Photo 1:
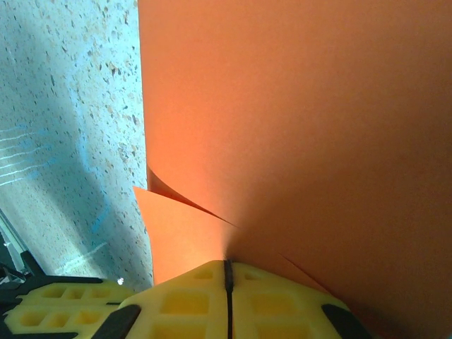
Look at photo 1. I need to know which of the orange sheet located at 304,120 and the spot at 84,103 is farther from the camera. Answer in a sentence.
Between the orange sheet located at 304,120 and the spot at 84,103, the more distant from the lens is the spot at 84,103.

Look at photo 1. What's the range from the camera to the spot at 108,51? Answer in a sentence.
The range from the camera to the spot at 108,51 is 9.8 cm.

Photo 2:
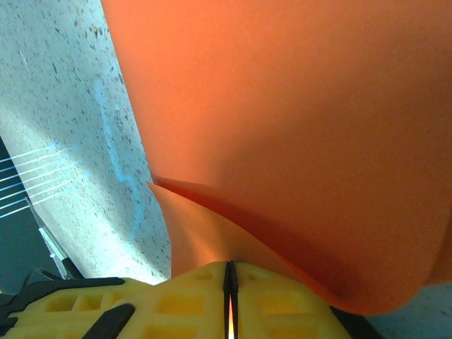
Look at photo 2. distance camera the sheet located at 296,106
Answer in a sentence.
The sheet located at 296,106 is at a depth of 5.4 cm.

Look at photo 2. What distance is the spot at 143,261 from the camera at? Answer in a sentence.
The spot at 143,261 has a depth from the camera of 16.6 cm.

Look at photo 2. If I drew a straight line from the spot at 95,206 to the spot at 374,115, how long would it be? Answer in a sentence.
The 3D distance between the spot at 95,206 and the spot at 374,115 comes to 19.4 cm.

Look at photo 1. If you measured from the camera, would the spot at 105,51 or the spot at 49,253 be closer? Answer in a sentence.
In the depth comparison of the spot at 105,51 and the spot at 49,253, the closer one is the spot at 105,51.

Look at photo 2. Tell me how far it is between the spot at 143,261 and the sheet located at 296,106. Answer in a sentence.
The distance of the spot at 143,261 from the sheet located at 296,106 is about 14.5 cm.

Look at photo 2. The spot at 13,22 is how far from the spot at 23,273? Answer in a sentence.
Going straight from the spot at 23,273 to the spot at 13,22 covers 60.5 cm.

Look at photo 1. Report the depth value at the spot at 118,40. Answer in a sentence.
From where the picture was taken, the spot at 118,40 is about 9.2 cm away.

